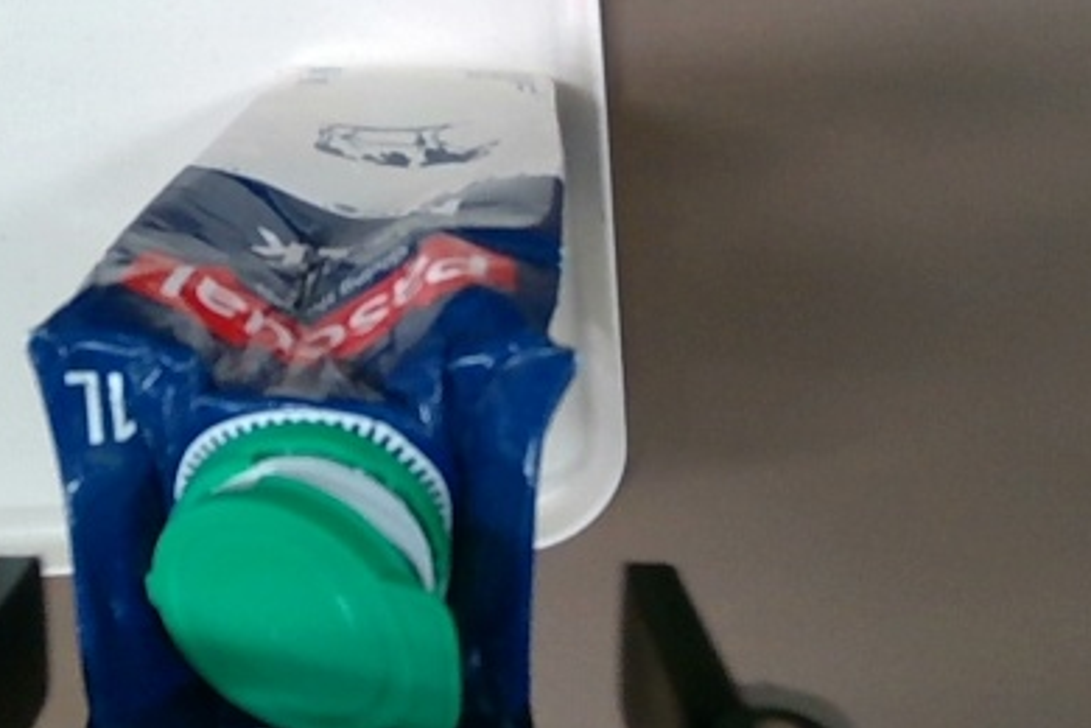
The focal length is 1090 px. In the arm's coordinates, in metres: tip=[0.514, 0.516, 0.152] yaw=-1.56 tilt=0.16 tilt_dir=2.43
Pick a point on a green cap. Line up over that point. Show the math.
Green cap: pixel (303, 606)
Going straight down, the gripper lands at: (344, 600)
Offset right in the image ≈ 0.001 m
Offset up in the image ≈ 0.025 m
Image right, in the arm's axes = (cos(yaw), sin(yaw)) = (cos(-1.56), sin(-1.56)) = (0.011, -1.000)
Image up, in the arm's axes = (-sin(yaw), cos(yaw)) = (1.000, 0.011)
Move = offset right × image right + offset up × image up = 0.001 × (0.011, -1.000) + 0.025 × (1.000, 0.011) = (0.025, -0.001) m
Goal = tip + move = (0.514, 0.516) + (0.025, -0.001) = (0.539, 0.515) m
Distance to move = √(0.025² + (-0.001)²) = 0.025 m
Already lined up (within 0.02 m)? 0.025 ≥ 0.02, so no
